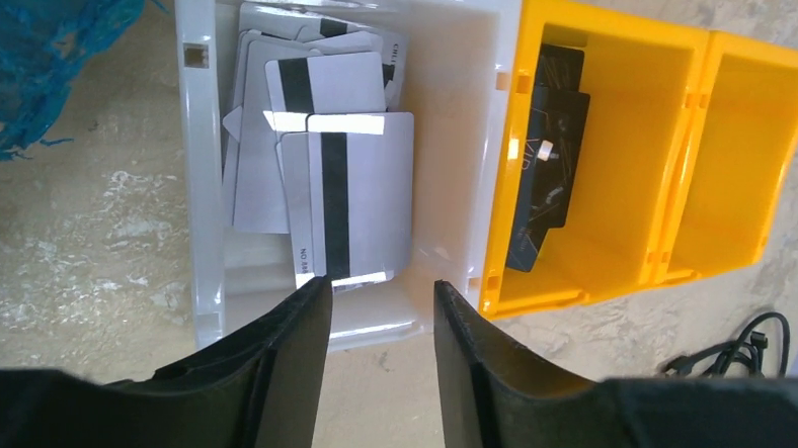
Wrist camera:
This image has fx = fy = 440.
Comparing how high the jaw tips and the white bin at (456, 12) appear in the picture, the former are lower.
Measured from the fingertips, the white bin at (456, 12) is 4 inches away.
